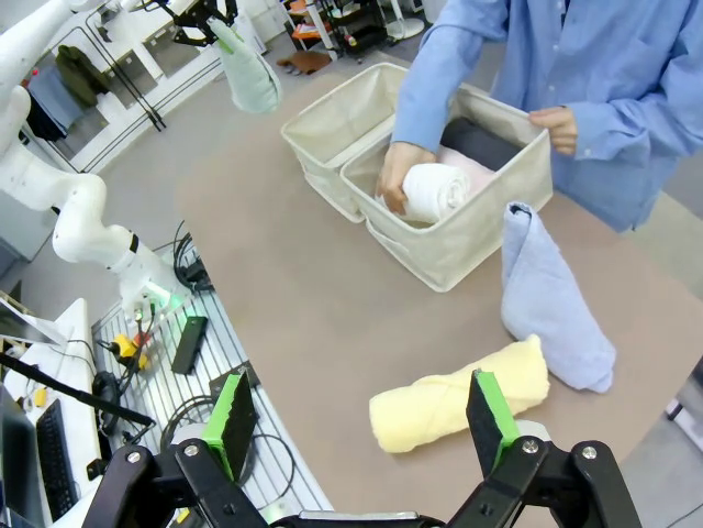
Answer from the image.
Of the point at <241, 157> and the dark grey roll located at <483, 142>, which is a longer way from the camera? The point at <241, 157>
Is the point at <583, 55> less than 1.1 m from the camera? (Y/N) Y
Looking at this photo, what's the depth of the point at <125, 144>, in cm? 366.8 cm
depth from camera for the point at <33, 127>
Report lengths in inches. 109.9 in
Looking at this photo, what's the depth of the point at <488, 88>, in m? 2.240 m
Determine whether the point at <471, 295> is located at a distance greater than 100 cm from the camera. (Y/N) N
